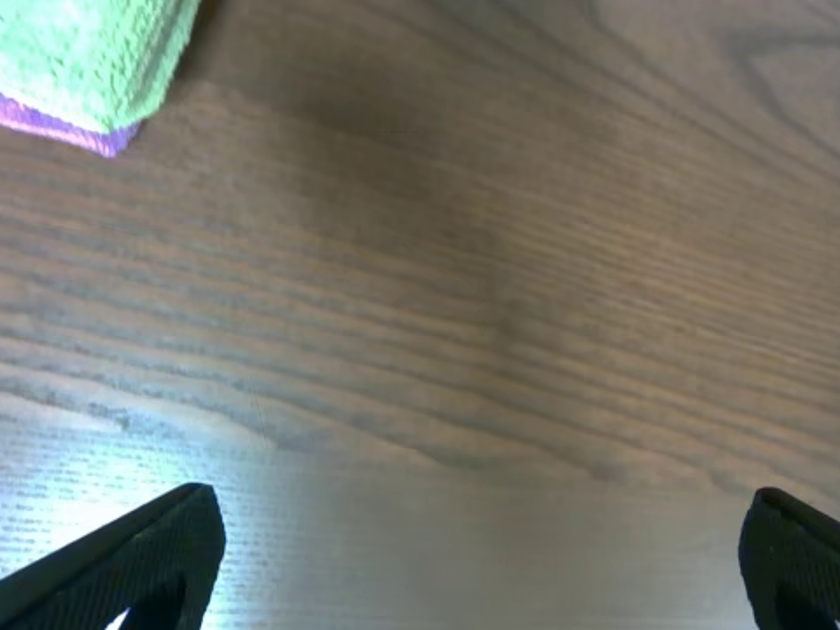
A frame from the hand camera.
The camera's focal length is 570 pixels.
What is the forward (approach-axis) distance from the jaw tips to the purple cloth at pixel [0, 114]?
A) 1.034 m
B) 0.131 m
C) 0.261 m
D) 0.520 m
B
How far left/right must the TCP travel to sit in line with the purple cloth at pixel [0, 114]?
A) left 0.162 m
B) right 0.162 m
A
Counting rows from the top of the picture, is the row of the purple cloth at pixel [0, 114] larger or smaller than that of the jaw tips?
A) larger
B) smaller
B
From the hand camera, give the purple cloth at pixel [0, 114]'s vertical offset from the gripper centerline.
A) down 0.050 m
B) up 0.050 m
B
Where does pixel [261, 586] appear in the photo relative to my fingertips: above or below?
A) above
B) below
B
